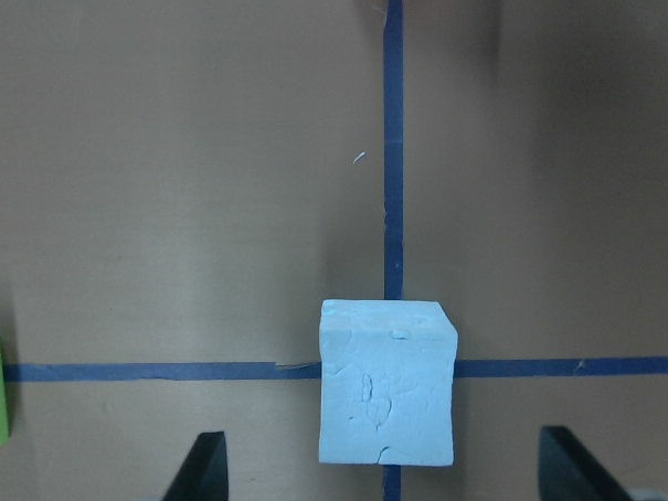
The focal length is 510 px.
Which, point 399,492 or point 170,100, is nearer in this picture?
point 170,100

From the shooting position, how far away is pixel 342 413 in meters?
0.219

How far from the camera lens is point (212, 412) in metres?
0.284

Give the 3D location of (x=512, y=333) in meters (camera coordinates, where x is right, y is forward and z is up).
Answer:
(0.096, 0.274, -0.045)

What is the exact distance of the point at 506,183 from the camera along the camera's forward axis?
0.263 metres

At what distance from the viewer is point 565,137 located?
0.850 feet

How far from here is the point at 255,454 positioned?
0.287 metres

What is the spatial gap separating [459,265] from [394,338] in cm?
7.4

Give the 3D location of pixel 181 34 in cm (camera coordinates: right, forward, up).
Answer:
(-7.6, 25.8, 10.8)

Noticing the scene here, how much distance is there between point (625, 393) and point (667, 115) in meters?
0.148

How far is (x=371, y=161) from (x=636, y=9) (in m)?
0.149

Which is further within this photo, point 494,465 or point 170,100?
point 494,465

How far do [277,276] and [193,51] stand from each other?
0.399ft

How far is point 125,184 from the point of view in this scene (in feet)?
0.882

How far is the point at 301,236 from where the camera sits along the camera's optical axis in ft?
0.885

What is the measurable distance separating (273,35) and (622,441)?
287 millimetres

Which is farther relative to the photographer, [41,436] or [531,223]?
[41,436]

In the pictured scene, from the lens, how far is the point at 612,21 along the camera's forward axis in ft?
0.824

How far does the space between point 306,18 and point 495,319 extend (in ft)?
0.600

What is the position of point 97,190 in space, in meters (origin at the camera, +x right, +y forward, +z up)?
(-0.123, 0.269, 0.031)

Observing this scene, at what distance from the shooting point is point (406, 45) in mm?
255
